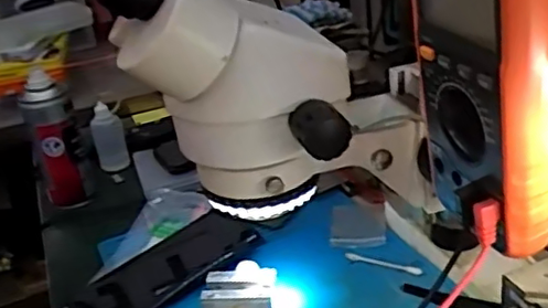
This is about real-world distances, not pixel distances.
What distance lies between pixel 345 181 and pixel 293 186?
24.2cm

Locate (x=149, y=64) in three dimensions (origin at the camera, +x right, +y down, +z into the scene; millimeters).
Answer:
(-73, -52, 405)

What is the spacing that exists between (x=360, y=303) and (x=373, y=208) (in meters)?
0.137

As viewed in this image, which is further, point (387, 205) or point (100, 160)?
point (100, 160)

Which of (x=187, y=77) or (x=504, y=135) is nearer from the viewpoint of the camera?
(x=504, y=135)

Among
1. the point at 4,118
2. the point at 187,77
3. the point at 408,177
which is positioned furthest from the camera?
the point at 4,118

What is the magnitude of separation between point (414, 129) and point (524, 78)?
6.82 inches

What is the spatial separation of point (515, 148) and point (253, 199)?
0.632 ft

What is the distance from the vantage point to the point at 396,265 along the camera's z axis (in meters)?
0.581

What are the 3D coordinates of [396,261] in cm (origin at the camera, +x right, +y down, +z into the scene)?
(10.8, 9.4, 58.9)

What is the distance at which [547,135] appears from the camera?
328 millimetres

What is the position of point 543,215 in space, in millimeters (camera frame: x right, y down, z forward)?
(139, 32, 344)

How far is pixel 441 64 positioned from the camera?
1.152 feet

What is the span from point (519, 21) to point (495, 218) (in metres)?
0.106

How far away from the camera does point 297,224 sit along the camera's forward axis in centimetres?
66.6

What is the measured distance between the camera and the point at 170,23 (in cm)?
39.9

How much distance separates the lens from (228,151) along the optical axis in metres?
0.441

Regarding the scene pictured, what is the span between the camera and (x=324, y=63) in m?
0.419

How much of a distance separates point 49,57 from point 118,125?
0.249 meters

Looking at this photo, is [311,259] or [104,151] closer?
[311,259]

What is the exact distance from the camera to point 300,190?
47.6 cm

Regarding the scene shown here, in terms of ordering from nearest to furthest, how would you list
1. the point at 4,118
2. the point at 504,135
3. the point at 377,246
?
the point at 504,135 → the point at 377,246 → the point at 4,118

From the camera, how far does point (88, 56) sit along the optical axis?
3.349 feet
